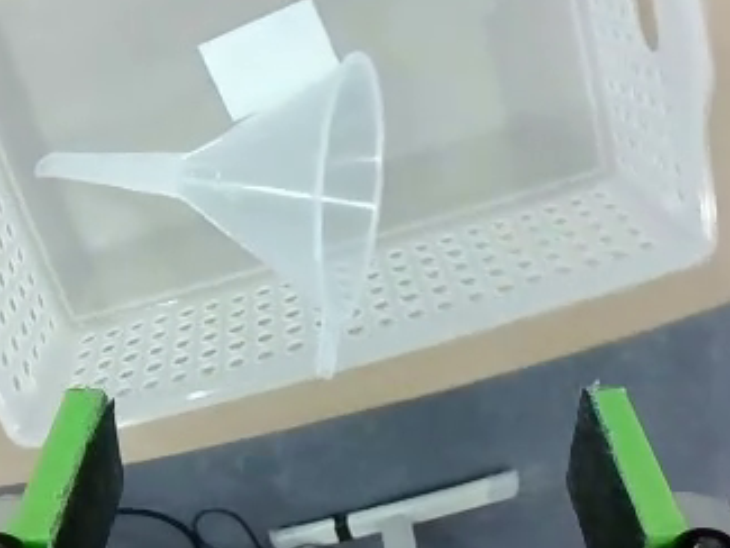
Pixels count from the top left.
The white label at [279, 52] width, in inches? About 1.4in.
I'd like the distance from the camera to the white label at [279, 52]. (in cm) About 33.2cm.
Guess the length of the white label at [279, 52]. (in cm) About 5.1cm.
